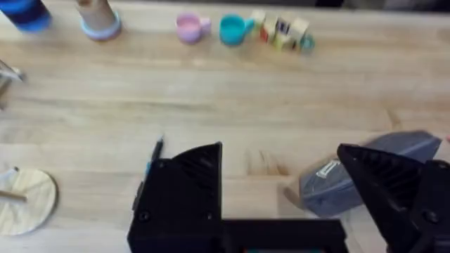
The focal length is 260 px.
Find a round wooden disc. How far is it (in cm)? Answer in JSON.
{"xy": [30, 183], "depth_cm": 41.3}
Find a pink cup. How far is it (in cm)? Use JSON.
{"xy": [193, 25], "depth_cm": 53.6}
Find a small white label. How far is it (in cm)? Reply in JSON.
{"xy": [332, 164], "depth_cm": 39.7}
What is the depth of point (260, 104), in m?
0.497
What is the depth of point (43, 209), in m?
0.400
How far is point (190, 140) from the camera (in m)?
0.461
